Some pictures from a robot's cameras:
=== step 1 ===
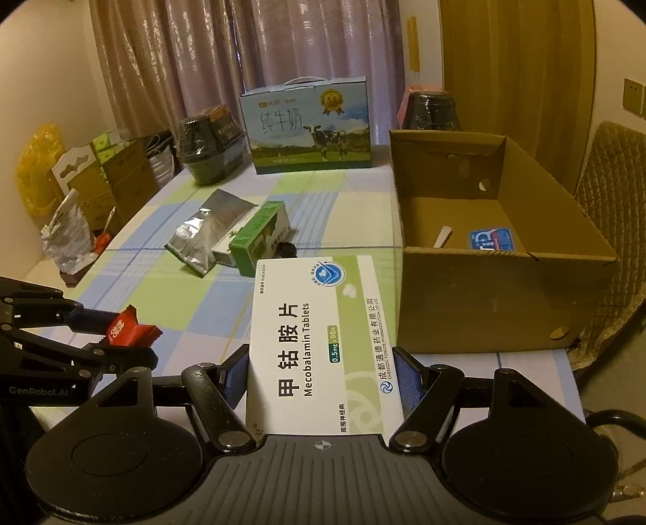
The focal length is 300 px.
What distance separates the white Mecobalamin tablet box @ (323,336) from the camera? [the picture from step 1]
approx. 13.3 cm

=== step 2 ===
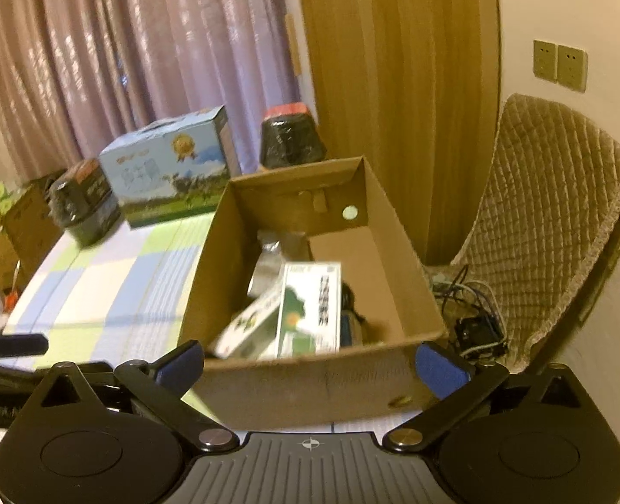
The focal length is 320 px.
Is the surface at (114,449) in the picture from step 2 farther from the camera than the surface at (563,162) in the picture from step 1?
no

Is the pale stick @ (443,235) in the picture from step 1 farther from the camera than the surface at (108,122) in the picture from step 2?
no

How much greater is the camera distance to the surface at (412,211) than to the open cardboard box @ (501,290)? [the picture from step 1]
approx. 26.5 cm

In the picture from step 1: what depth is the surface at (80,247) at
approx. 97.3 cm

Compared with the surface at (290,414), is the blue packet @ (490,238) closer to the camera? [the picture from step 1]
no

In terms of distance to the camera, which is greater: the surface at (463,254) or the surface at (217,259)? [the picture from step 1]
the surface at (217,259)

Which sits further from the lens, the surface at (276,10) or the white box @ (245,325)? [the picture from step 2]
the surface at (276,10)

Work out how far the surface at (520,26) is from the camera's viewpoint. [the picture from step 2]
approx. 50.3 cm

